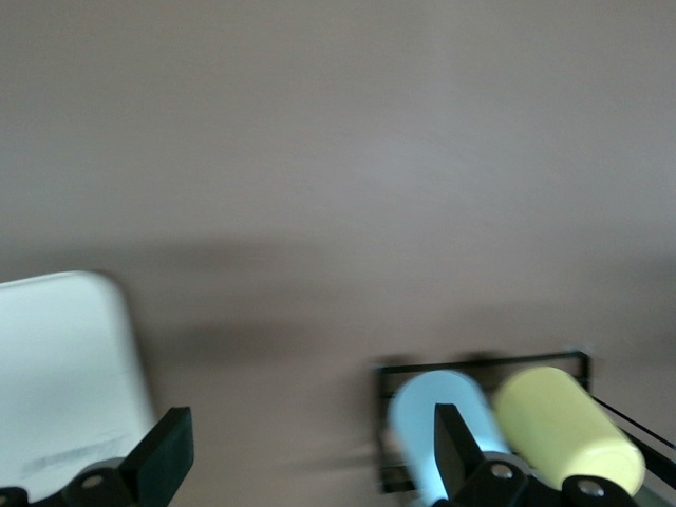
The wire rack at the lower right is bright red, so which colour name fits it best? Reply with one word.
Black
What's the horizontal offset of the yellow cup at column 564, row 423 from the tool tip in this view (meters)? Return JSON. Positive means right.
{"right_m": 0.173}
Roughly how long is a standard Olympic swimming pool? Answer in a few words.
About 50 metres
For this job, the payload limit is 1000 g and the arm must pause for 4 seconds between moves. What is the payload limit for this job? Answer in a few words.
1000 g
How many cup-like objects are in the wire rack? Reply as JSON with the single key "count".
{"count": 2}
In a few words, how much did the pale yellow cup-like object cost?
Can't tell from the photo
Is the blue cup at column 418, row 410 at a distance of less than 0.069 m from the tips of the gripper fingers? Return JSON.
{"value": false}
